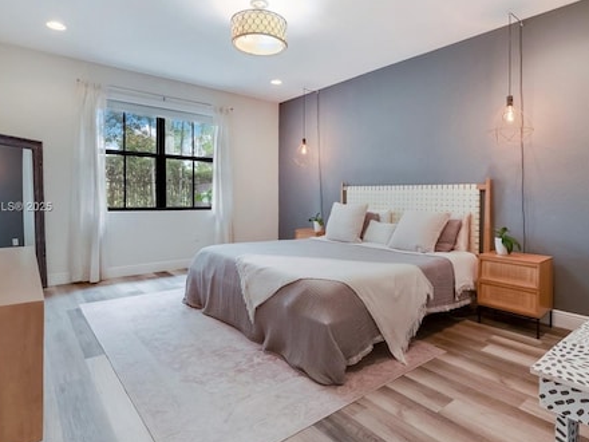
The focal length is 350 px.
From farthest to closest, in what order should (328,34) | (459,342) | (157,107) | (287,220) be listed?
(287,220) > (157,107) > (328,34) > (459,342)

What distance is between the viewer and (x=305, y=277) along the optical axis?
7.54ft

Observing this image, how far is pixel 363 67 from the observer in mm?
4264

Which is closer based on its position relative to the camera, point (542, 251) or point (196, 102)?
point (542, 251)

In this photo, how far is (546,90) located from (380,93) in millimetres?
1843

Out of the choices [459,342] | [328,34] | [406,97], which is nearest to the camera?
[459,342]

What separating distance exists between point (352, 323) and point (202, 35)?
3075 mm

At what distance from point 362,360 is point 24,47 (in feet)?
15.6

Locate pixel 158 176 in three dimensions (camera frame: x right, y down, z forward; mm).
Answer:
(-1939, -657, 5054)

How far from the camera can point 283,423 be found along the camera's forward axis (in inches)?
68.5

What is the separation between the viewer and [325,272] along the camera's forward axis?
240cm

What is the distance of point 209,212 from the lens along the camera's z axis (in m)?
5.52

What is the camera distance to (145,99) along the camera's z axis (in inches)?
185

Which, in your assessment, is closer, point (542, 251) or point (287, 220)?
point (542, 251)

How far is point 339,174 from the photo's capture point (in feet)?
16.3

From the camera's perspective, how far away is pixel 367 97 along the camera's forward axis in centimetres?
447

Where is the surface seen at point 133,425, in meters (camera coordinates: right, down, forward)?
(-0.78, 0.99, 1.77)

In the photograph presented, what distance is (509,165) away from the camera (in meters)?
3.18

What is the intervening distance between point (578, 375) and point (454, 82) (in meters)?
3.21

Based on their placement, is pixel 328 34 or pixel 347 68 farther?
pixel 347 68

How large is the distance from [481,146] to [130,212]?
173 inches

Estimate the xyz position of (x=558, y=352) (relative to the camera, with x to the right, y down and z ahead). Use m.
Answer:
(0.99, 0.49, 1.28)

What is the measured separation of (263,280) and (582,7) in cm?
338
